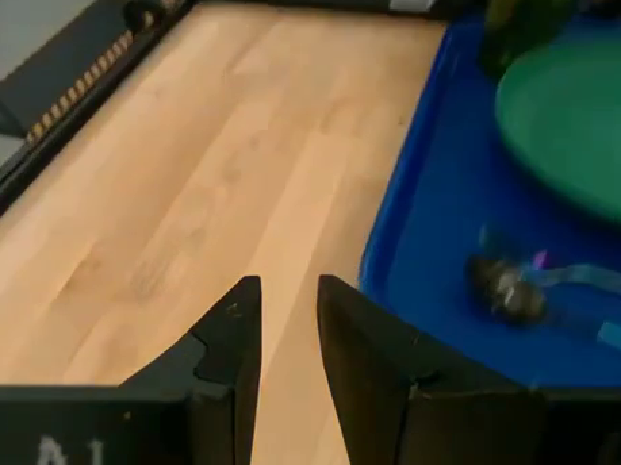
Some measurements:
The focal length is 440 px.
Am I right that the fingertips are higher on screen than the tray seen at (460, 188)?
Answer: no
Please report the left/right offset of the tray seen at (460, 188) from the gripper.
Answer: 7 in to the right
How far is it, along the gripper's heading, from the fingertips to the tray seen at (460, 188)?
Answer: 11 in
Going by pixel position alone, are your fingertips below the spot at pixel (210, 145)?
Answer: yes
